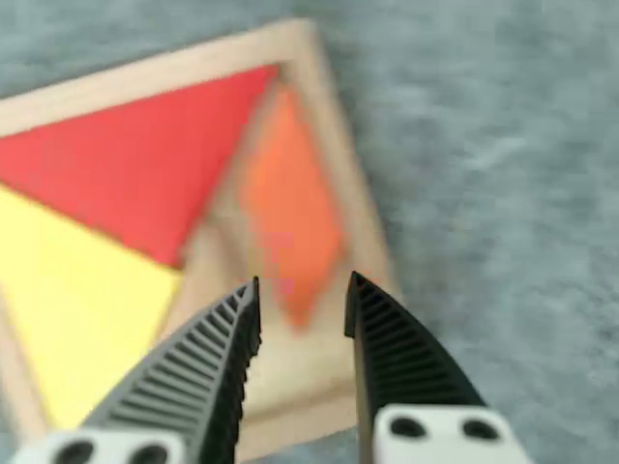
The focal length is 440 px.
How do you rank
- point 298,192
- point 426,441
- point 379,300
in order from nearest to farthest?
point 426,441
point 379,300
point 298,192

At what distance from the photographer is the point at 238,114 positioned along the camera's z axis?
135 mm

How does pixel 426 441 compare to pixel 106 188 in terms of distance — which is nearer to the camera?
pixel 426 441

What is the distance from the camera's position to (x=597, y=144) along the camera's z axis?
14.7 cm

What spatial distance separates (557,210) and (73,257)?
15.6cm

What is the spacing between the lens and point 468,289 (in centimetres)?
14.7

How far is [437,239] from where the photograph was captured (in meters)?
0.146

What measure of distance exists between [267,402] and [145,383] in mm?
66

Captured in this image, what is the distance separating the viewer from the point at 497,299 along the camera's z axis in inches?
5.81

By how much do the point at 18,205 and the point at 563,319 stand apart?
0.178 meters

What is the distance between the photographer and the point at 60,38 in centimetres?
13.9

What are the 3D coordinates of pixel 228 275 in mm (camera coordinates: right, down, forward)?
(-26, 13, 142)

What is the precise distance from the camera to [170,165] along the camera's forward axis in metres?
0.134

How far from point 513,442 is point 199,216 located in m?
0.103

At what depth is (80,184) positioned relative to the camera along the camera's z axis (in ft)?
0.434

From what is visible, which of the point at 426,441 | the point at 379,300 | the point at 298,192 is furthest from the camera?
the point at 298,192

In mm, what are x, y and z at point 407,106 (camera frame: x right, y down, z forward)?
(32, -42, 143)

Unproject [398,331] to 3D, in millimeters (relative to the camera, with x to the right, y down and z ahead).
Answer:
(21, 23, 103)

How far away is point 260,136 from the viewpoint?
0.138 metres

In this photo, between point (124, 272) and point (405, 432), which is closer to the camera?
point (405, 432)

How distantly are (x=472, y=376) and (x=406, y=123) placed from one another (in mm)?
88
